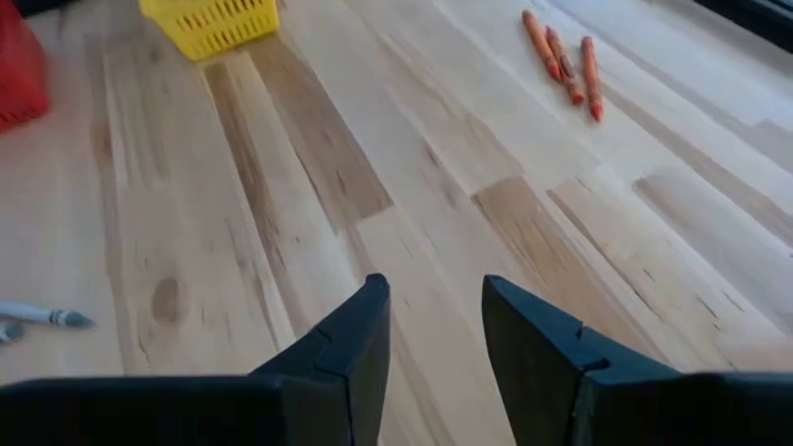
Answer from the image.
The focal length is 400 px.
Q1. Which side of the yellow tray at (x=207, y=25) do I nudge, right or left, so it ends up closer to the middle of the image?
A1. left

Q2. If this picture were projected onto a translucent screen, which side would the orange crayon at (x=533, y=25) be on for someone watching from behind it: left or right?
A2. left

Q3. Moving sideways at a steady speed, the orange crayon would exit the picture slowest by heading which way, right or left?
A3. left

